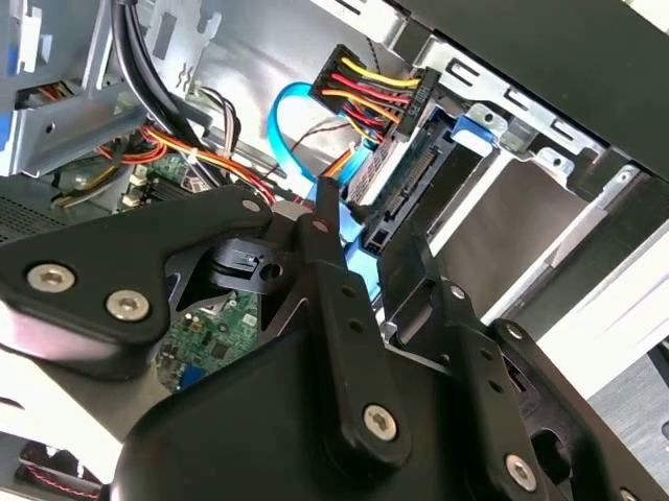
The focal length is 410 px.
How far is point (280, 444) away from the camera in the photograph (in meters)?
0.061

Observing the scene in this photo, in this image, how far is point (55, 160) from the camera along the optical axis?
207mm

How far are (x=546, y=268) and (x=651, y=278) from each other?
27.5cm

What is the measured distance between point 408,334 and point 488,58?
3.83 inches

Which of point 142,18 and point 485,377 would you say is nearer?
point 485,377

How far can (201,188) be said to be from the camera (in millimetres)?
320

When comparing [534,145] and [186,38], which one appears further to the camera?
[186,38]

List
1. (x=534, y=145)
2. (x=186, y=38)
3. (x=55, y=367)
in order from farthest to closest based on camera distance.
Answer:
(x=186, y=38)
(x=534, y=145)
(x=55, y=367)

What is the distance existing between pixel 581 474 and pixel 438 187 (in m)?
0.126

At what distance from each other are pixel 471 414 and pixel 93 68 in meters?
0.232

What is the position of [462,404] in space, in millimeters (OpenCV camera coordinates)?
(26, 31, 82)

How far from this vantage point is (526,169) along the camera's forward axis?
0.267 meters

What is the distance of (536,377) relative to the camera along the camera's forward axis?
0.104 m

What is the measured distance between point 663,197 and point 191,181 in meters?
0.287

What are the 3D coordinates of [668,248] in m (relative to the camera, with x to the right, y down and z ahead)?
(0.297, 0.001, 0.362)

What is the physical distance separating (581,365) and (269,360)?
1.528ft

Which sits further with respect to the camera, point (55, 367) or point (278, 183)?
point (278, 183)

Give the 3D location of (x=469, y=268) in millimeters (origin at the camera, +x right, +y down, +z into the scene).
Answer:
(94, 14, 284)

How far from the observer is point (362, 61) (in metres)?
0.300

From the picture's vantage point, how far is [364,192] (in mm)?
201

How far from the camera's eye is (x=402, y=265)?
0.141 metres

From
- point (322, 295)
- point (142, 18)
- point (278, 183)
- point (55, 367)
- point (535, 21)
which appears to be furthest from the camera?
point (278, 183)

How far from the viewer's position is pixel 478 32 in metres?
0.137
